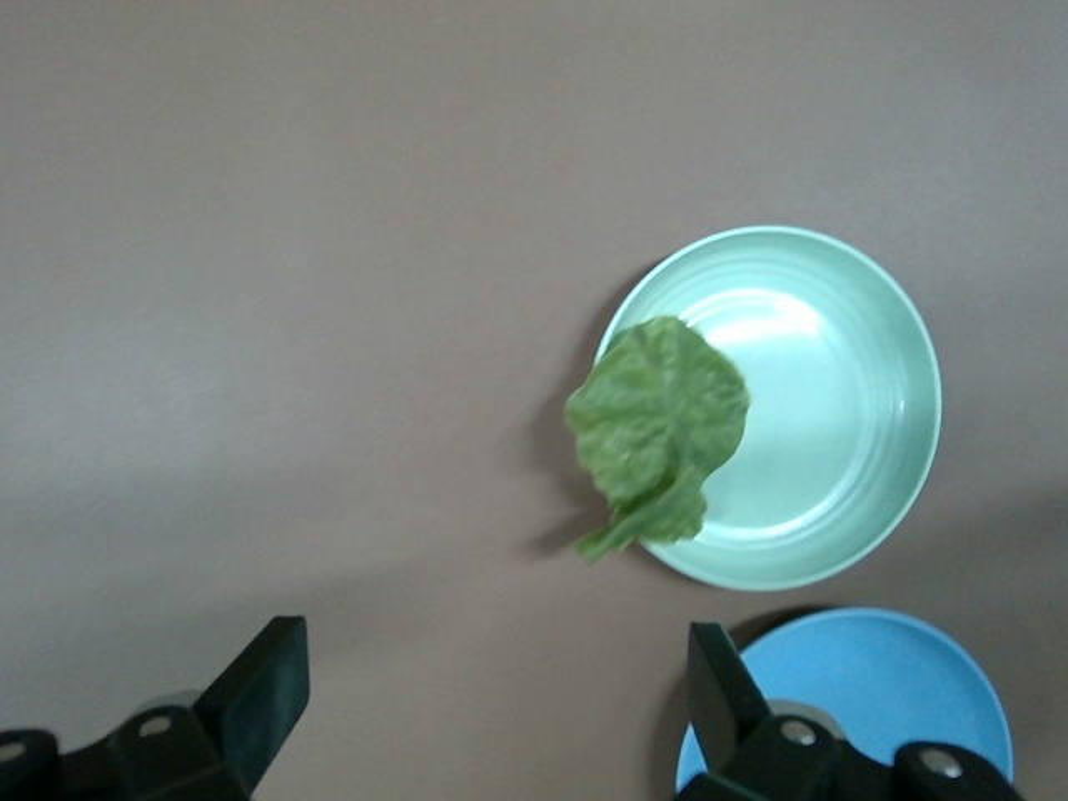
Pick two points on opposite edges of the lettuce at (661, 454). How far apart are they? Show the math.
Actual span ≈ 11.7 cm
Edge pixels: (649, 318), (669, 543)
Span in the image = √((669 - 649)² + (543 - 318)²) = 226 px
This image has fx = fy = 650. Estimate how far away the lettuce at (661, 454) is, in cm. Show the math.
Depth = focal length · actual span / span in the image = 650 · 11.7 / 226 = 33.7 cm
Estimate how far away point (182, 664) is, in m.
0.36
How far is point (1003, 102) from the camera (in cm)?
37.5
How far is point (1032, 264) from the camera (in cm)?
38.2
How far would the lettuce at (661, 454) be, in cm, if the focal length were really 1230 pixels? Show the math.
Depth = focal length · actual span / span in the image = 1230 · 11.7 / 226 = 63.7 cm
